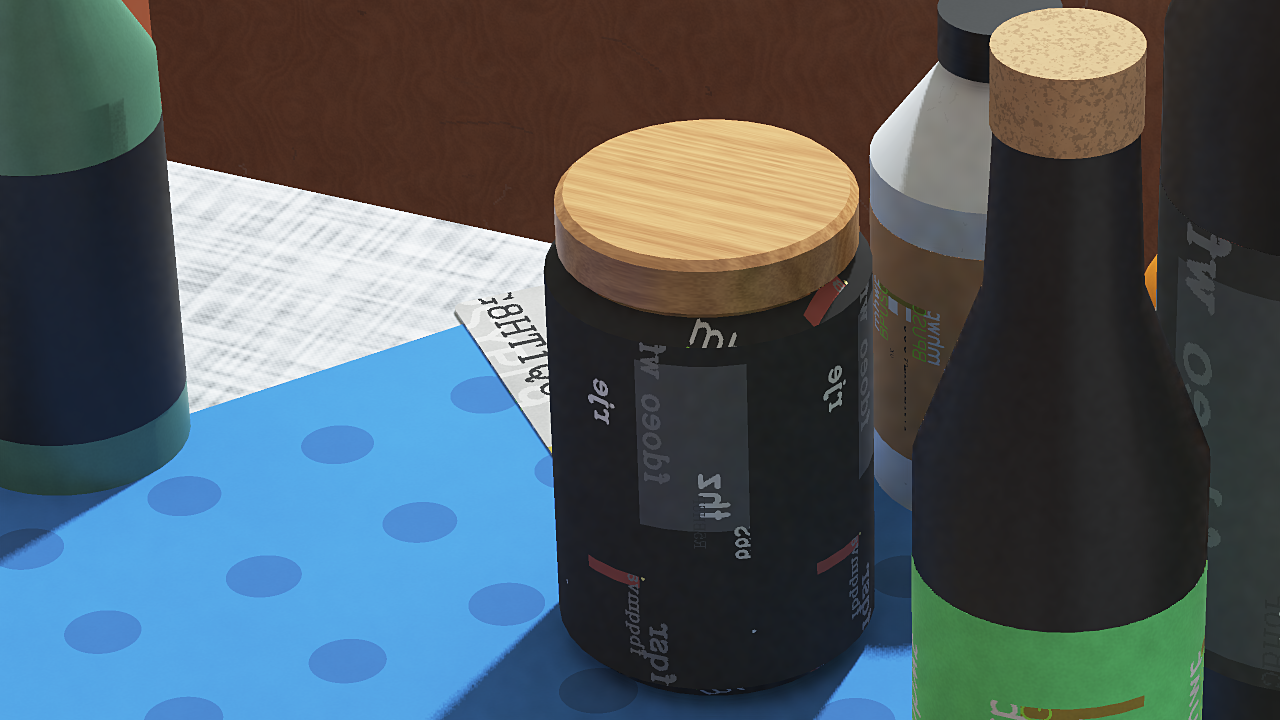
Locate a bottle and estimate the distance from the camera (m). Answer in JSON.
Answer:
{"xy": [1061, 420], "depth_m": 0.948}

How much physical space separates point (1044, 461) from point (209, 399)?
1.227 ft

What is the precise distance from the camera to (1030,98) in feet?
3.024

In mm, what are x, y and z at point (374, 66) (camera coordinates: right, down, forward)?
(-84, -92, 1527)

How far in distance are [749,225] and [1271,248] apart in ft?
0.440

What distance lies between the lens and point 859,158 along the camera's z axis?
57.55 inches

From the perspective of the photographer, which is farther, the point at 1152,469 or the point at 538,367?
the point at 538,367

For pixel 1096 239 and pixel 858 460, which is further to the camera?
pixel 858 460

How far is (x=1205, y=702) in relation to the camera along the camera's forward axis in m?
1.087

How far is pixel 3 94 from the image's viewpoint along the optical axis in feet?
3.859

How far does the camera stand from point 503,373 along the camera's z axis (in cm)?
127.5

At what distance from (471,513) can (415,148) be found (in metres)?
0.335

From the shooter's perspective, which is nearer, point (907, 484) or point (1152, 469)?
point (1152, 469)

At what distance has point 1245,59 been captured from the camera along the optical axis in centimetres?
100.4

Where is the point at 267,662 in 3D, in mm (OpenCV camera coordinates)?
(-89, 73, 1165)

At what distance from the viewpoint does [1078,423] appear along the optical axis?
948mm

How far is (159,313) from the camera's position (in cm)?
122.3

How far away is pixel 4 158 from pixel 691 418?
0.640 feet
